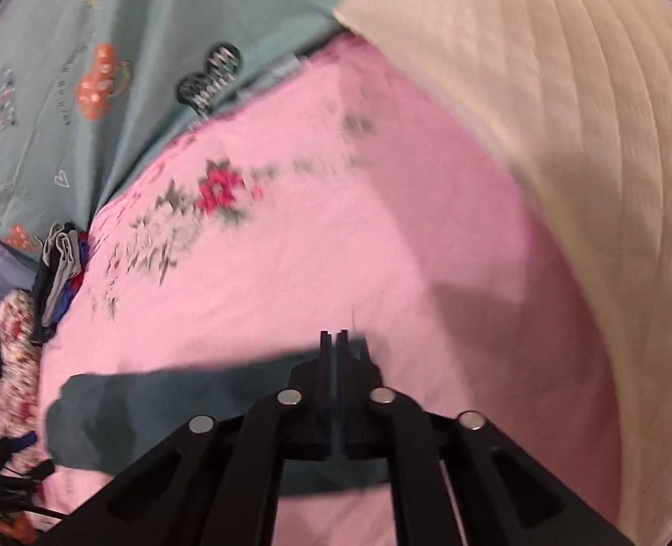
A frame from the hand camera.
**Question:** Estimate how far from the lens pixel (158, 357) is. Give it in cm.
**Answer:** 25.5 centimetres.

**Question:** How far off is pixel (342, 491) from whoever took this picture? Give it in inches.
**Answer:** 5.5 inches.

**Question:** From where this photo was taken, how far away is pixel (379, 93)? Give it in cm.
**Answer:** 32.1 centimetres.

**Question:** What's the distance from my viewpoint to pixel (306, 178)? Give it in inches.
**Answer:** 12.1 inches.

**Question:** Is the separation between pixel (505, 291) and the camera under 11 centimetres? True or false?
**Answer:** False.

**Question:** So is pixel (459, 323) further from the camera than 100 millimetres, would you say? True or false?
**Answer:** True.

